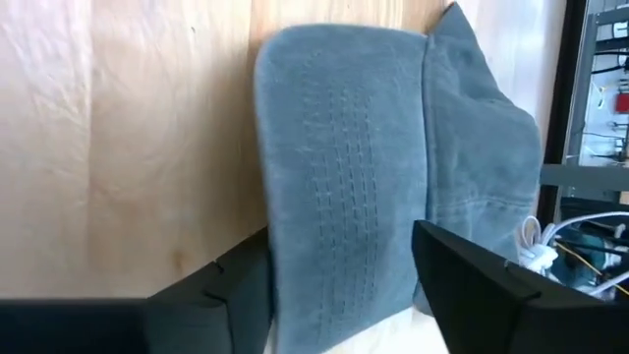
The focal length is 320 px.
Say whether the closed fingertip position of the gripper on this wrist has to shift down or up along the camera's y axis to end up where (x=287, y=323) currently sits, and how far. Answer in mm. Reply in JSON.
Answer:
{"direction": "down", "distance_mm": 24}

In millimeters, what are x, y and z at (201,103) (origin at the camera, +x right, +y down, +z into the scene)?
(-41, -27, 113)

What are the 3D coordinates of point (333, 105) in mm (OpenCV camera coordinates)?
(6, -24, 105)

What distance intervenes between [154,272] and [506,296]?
0.108 meters

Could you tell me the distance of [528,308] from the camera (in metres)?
0.055

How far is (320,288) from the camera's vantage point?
0.332 feet

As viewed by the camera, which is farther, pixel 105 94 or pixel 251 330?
pixel 105 94

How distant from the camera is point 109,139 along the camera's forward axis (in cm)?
9.6

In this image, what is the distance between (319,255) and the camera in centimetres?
9.9

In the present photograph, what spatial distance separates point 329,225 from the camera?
0.102 metres

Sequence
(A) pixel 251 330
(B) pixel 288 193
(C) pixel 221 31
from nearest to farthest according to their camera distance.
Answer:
(A) pixel 251 330 < (B) pixel 288 193 < (C) pixel 221 31

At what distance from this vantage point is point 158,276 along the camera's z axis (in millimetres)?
113

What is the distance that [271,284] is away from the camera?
8.8 centimetres

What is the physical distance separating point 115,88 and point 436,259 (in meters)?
0.106

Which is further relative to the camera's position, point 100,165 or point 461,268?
point 100,165

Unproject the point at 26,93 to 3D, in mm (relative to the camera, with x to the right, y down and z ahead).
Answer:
(-76, -22, 82)

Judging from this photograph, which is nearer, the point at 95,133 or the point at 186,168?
the point at 95,133

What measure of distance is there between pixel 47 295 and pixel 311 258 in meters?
0.079

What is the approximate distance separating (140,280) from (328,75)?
0.314ft

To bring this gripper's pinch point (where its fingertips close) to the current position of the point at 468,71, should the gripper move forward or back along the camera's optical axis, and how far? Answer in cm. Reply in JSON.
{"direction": "forward", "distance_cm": 5.6}

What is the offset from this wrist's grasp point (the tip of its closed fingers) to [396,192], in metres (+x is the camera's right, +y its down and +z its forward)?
(0.020, -0.013, 0.013)

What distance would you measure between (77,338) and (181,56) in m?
0.093

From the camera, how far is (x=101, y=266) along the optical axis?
0.101 metres

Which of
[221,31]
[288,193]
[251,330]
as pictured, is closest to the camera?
[251,330]

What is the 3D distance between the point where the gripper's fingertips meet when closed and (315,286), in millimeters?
21

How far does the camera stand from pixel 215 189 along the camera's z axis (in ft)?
0.402

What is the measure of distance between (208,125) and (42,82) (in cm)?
4.7
